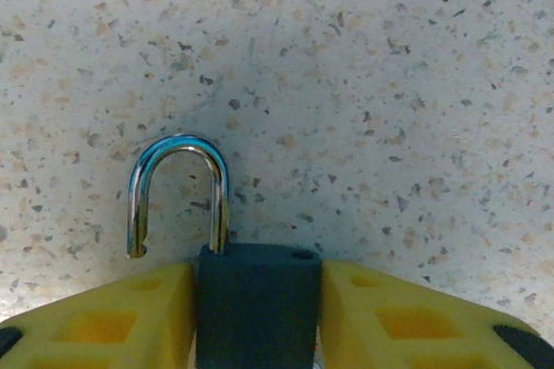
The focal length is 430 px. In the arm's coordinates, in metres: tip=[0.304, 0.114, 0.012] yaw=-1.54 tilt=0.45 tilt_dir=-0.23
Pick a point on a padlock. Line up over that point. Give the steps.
Padlock: at (255, 310)
Where the gripper would land: (252, 282)
Error right in the image: about 0.000 m
Error up in the image: about -0.002 m
Image right, in the arm's axes = (cos(yaw), sin(yaw)) = (cos(-1.54), sin(-1.54)) = (0.031, -1.000)
Image up, in the arm's axes = (-sin(yaw), cos(yaw)) = (1.000, 0.031)
Move = error right * image right + error up * image up = 0.000 * (0.031, -1.000) + (-0.002) * (1.000, 0.031) = (-0.002, 0.000) m
Target = tip + move = (0.304, 0.114) + (-0.002, 0.000) = (0.302, 0.114) m
Length of the move = sqrt((-0.002)^2 + 0.000^2) = 0.002 m
Lined up to begin with (within 0.02 m)? 0.002 < 0.02, so yes
